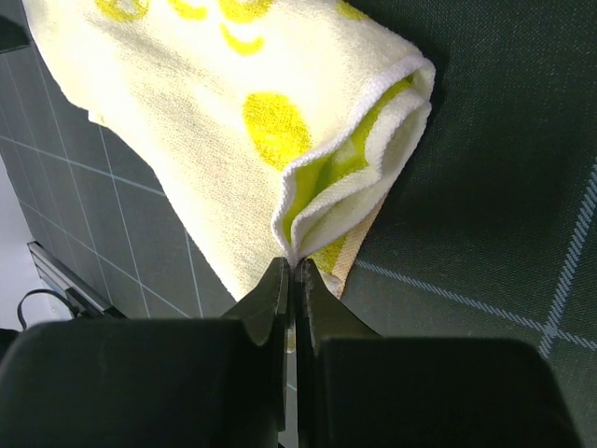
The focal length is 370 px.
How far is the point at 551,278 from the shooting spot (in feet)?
0.362

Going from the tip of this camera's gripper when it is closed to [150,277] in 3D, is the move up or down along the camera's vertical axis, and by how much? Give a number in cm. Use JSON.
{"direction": "down", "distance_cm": 3.1}

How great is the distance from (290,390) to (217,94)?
4.79 inches

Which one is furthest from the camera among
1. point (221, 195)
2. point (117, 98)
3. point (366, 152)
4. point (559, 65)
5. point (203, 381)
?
point (117, 98)

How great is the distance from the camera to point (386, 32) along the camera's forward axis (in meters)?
0.111

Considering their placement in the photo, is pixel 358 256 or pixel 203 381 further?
pixel 358 256

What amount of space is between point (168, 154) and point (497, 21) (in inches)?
5.63

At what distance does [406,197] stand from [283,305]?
0.066 metres

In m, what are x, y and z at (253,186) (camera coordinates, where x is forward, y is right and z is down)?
(0.158, -0.020, -0.016)

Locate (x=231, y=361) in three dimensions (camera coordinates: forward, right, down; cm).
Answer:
(3.6, -0.7, 1.4)

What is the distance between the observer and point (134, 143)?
0.194m

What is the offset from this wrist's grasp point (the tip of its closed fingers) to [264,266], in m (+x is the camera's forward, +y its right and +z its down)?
(0.008, -0.013, 0.000)

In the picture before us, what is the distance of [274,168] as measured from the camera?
15.1 cm

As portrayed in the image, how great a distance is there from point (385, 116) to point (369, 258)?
0.065m

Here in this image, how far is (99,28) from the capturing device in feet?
0.600

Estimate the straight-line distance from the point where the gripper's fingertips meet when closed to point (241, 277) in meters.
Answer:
0.028

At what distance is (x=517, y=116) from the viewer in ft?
0.335

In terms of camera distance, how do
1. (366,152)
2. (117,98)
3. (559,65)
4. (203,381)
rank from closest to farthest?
(203,381) < (559,65) < (366,152) < (117,98)

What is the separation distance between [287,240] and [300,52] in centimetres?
6.6

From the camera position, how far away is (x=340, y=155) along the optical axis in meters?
0.124

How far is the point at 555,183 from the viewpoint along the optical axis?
4.00 inches

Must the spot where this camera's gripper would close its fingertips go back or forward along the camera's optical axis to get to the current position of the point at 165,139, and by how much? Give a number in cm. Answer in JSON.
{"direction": "forward", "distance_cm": 2.7}

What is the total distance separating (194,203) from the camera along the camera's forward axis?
173 mm

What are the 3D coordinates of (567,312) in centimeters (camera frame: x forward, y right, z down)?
(11.1, 8.2, 2.7)

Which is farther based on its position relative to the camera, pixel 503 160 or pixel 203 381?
pixel 503 160

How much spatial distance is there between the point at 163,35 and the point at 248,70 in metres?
0.054

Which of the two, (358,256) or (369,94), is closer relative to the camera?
(369,94)
